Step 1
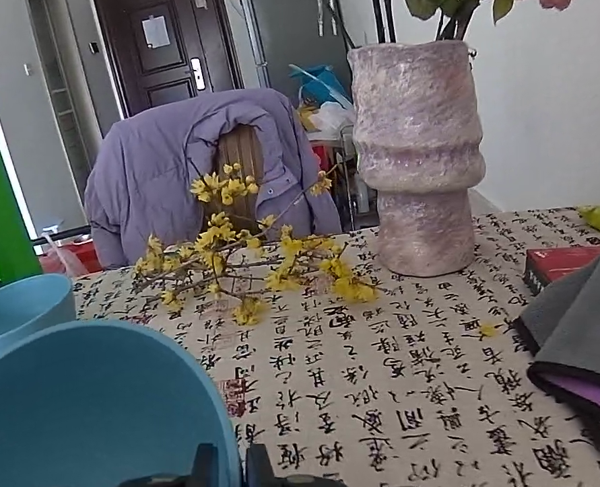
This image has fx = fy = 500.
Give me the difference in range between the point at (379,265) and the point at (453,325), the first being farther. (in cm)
13 centimetres
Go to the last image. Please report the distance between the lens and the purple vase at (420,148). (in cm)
46 centimetres
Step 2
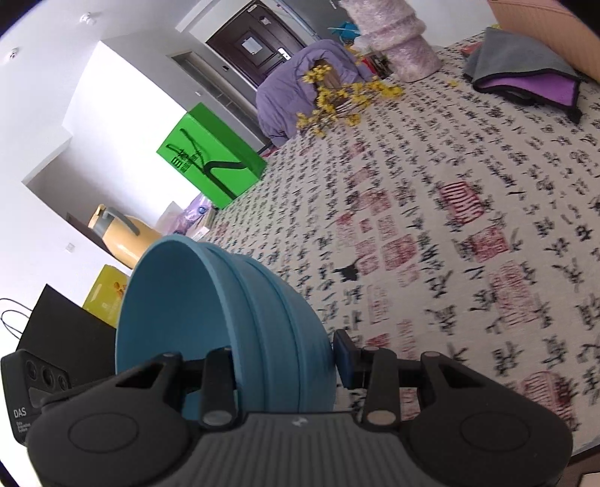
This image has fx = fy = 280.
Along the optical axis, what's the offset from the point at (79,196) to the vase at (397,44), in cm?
-273 centimetres
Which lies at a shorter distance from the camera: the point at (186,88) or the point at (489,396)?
the point at (489,396)
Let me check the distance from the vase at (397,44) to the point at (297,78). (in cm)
78 centimetres
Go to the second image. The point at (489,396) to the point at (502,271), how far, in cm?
16 centimetres
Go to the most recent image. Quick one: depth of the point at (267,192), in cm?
61 centimetres
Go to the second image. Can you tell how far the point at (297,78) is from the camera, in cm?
104 centimetres
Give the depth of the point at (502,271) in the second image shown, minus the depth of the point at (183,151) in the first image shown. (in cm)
-99 centimetres
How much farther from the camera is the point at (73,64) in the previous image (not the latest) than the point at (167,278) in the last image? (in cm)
355 centimetres
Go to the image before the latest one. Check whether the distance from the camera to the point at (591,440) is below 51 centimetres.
yes
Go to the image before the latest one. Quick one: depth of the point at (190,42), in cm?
448 centimetres
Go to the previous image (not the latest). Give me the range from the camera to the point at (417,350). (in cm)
40 centimetres
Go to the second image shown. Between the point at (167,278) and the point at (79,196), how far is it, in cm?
456 centimetres
